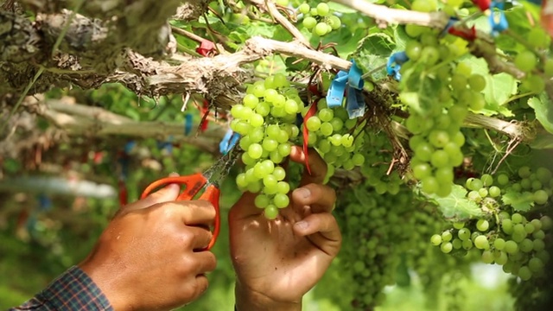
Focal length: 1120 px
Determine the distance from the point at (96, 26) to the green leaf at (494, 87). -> My estimate is 0.48 m.
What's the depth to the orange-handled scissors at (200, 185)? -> The camera is 1.50 m from the orange-handled scissors at (200, 185).
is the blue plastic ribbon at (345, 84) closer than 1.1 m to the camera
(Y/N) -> N
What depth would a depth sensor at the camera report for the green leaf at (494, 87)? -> Estimated at 1.35 m.
